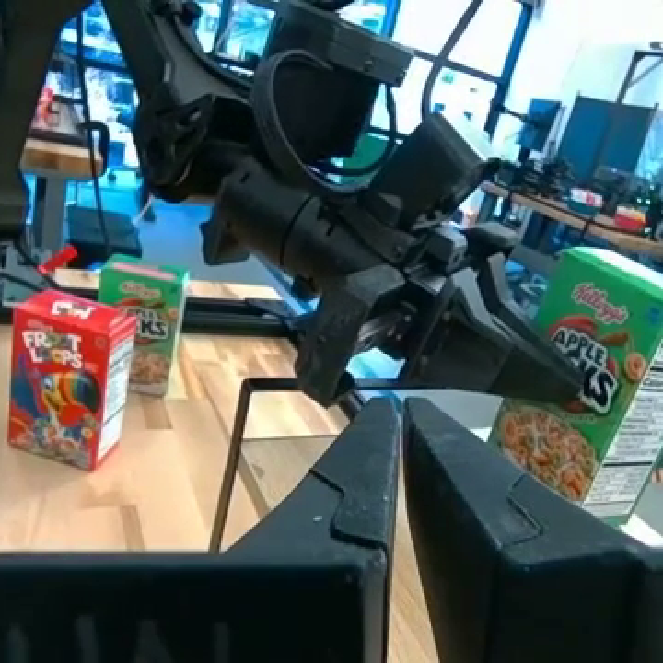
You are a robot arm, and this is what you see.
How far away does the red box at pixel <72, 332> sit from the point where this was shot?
It's roughly 0.422 meters from the lens.

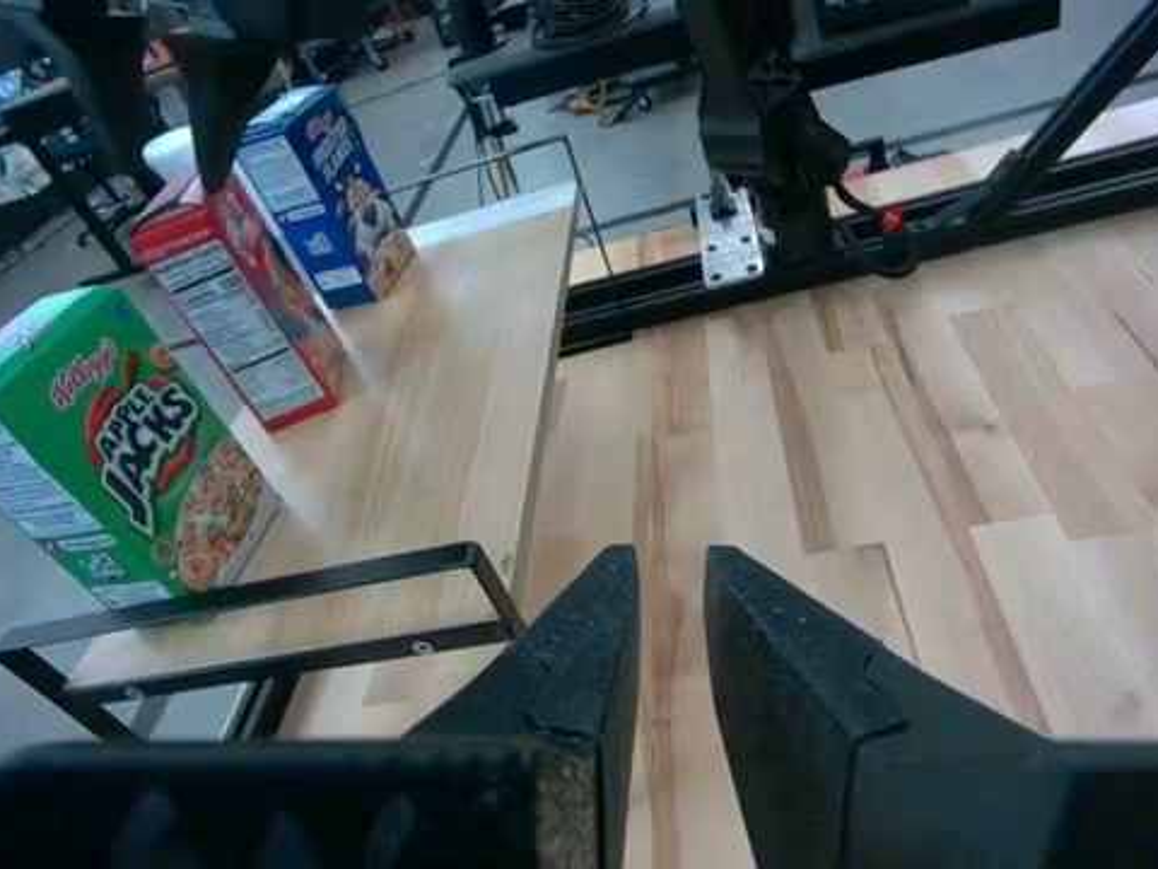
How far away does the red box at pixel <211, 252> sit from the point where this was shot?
It's roughly 0.364 meters from the lens.

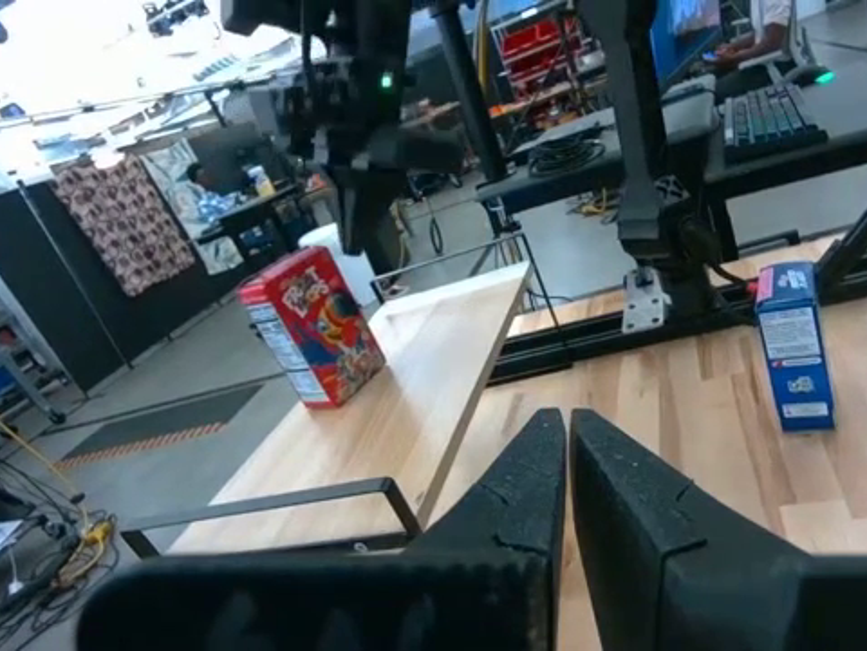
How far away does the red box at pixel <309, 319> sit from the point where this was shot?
It's roughly 0.484 meters from the lens.

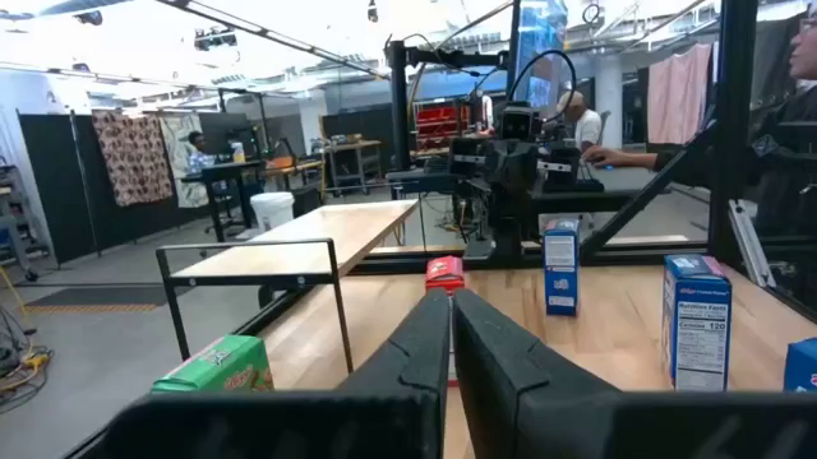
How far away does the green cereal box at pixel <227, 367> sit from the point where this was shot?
It's roughly 0.298 meters from the lens.

